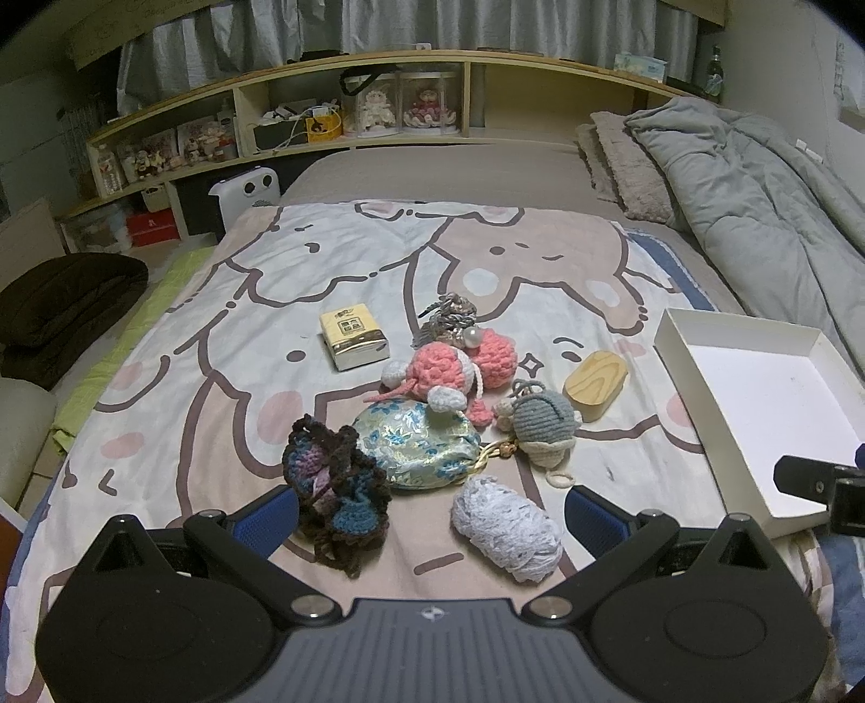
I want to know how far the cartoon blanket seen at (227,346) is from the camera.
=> 15.7 inches.
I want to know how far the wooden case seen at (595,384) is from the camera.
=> 14.1 inches.
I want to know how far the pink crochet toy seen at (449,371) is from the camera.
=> 12.4 inches.
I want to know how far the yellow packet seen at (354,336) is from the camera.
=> 15.2 inches.
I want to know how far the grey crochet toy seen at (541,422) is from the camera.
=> 11.6 inches.
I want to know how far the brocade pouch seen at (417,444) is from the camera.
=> 11.6 inches.
